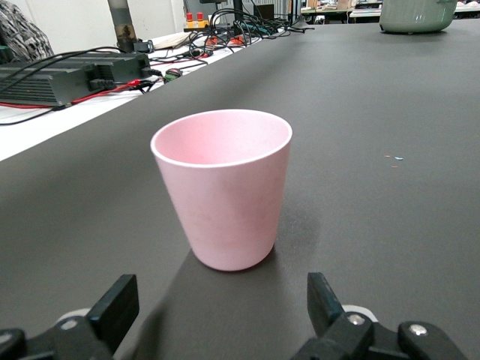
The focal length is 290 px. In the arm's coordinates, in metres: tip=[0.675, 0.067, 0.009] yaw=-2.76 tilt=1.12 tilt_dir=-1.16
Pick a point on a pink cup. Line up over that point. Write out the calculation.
Pink cup: pixel (215, 204)
Going straight down, the gripper lands at: (224, 293)
Error right in the image ≈ 0.002 m
Error up in the image ≈ 0.008 m
Image right, in the arm's axes = (cos(yaw), sin(yaw)) = (cos(-2.76), sin(-2.76)) = (-0.928, -0.372)
Image up, in the arm's axes = (-sin(yaw), cos(yaw)) = (0.372, -0.928)
Move = error right × image right + error up × image up = 0.002 × (-0.928, -0.372) + 0.008 × (0.372, -0.928) = (0.001, -0.008) m
New position = tip + move = (0.675, 0.067) + (0.001, -0.008) = (0.676, 0.059) m
Length of the move = √(0.001² + (-0.008)²) = 0.008 m
Lined up to begin with (within 0.02 m)? 0.008 < 0.02, so yes
